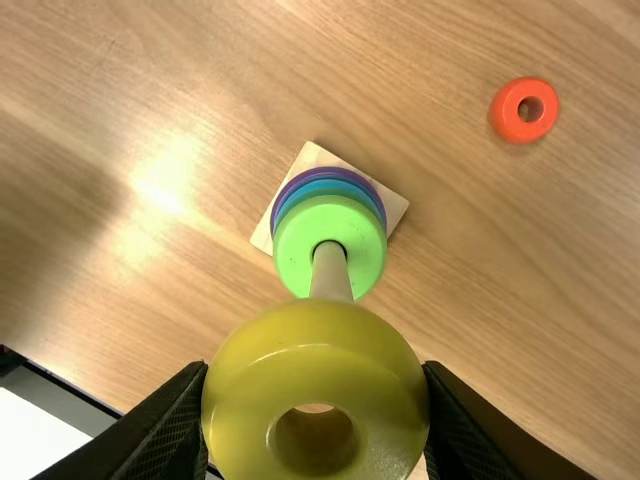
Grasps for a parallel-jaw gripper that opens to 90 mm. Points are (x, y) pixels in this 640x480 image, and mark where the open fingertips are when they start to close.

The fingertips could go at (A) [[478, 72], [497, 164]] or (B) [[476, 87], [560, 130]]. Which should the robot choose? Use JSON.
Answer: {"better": "B", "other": "slips"}

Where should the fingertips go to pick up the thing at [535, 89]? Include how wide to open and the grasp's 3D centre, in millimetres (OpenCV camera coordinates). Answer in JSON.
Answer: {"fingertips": [[510, 64], [523, 157]], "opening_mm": 65, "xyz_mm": [143, -92, 271]}

